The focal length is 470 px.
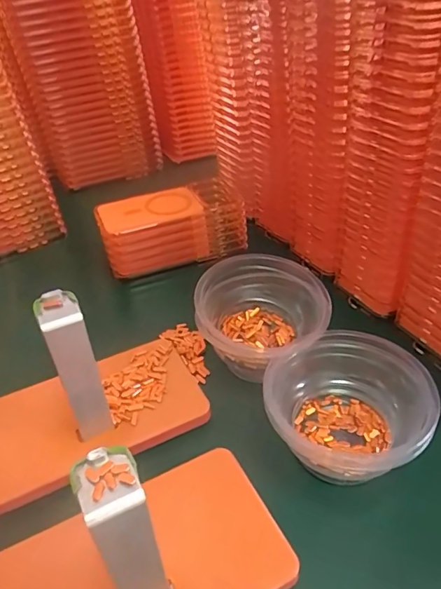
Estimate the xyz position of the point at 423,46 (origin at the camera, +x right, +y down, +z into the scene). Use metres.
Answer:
(0.254, -0.311, 0.584)

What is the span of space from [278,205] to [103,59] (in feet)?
1.091

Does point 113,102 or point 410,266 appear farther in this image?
point 113,102

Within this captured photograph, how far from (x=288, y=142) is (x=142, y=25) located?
0.372 meters

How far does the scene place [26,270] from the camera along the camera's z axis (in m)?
0.621

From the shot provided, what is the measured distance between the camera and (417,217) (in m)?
0.372

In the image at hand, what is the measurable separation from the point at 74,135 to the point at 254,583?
0.641m

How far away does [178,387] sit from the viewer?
1.246 feet

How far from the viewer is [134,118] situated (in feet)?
2.228

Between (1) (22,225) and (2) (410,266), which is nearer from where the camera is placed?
(2) (410,266)

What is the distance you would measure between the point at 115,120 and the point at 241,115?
245 millimetres

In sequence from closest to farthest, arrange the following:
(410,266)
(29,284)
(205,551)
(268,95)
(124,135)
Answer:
(205,551) < (410,266) < (268,95) < (29,284) < (124,135)

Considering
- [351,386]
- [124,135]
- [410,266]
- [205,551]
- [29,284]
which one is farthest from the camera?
[124,135]

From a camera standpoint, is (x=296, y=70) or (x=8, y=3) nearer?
(x=296, y=70)

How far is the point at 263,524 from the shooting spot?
0.945 ft

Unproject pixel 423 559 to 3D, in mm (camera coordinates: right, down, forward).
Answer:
(176, 228, 402)

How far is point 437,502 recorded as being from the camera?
397 millimetres

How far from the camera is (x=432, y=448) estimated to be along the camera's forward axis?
39.3 centimetres

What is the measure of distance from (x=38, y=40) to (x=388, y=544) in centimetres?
72.9

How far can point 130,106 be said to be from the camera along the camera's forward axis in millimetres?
679

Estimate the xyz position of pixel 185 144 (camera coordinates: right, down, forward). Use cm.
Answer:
(-5.7, -24.3, 75.7)

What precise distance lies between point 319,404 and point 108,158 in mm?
520

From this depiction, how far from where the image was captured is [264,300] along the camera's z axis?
1.403 feet
